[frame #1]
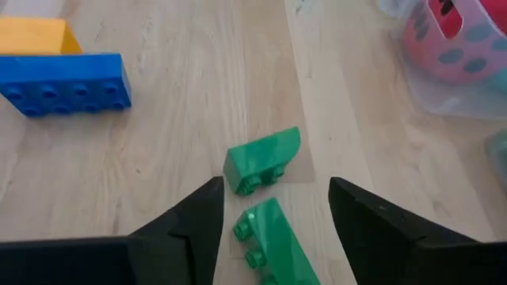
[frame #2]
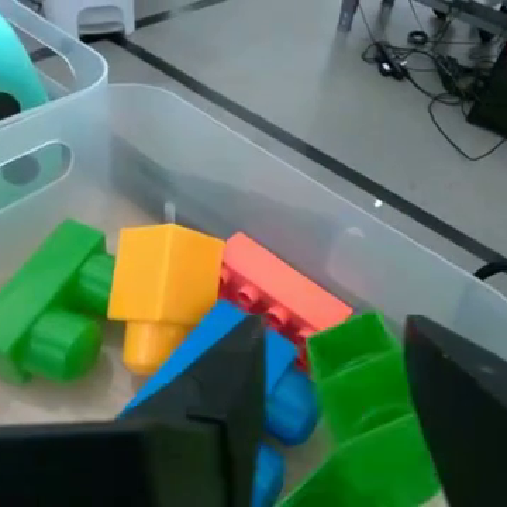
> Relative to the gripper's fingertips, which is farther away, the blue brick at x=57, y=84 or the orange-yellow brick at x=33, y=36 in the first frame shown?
The orange-yellow brick.
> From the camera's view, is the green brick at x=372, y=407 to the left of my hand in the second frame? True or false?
False.
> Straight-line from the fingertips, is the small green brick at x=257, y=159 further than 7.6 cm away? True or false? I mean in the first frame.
False.
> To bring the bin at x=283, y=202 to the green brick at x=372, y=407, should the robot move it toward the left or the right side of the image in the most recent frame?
Right.
